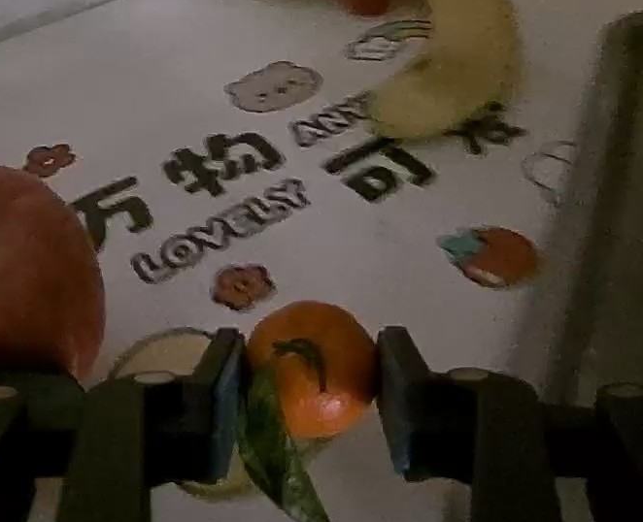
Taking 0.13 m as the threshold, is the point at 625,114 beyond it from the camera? yes
